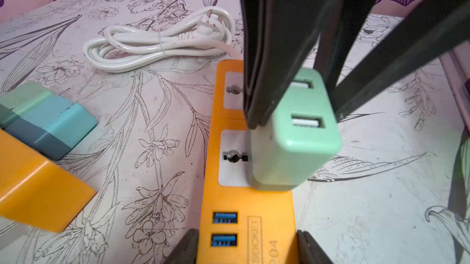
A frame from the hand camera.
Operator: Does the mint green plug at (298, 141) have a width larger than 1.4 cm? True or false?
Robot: True
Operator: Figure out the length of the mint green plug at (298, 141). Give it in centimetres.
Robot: 5.2 cm
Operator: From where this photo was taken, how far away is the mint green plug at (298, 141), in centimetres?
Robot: 6.1 cm
